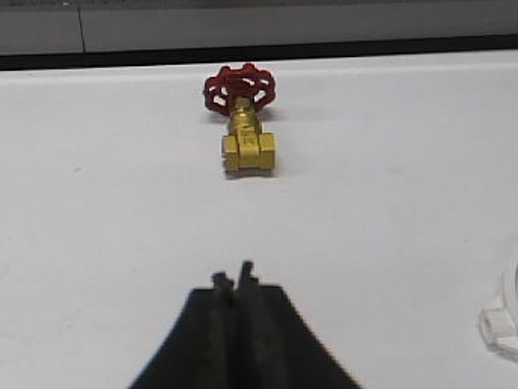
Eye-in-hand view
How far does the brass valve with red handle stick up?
0.039m
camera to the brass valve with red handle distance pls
0.514m
